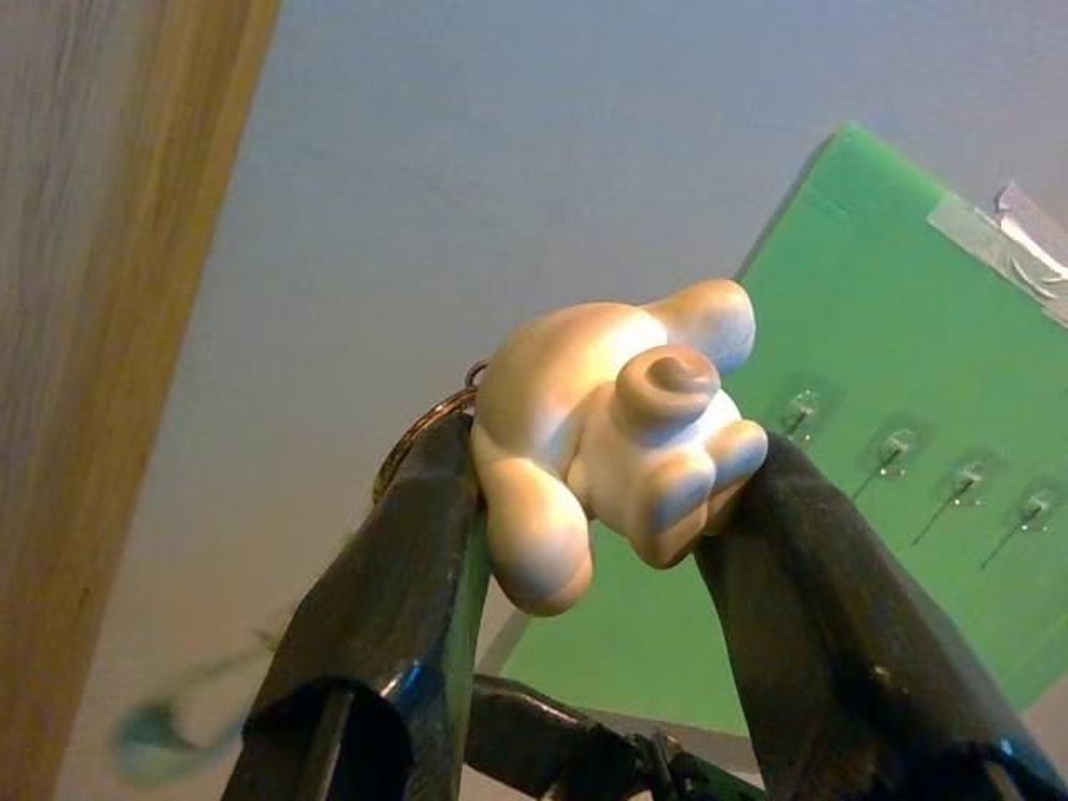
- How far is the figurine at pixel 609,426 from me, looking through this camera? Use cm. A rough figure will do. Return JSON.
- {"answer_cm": 8}
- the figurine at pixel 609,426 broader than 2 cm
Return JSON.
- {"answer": true}
